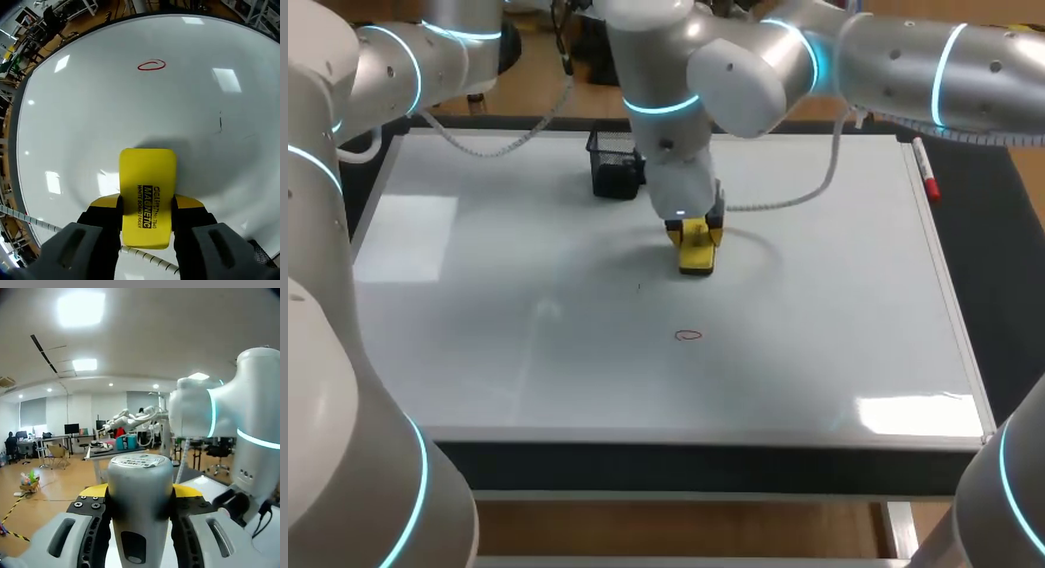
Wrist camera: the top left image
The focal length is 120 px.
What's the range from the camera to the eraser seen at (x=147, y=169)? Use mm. 93 mm.
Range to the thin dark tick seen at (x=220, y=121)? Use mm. 115 mm.
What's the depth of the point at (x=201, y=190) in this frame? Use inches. 4.5 in.
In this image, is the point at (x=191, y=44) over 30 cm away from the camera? No.
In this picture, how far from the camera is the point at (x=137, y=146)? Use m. 0.134 m.
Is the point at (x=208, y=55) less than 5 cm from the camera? No.
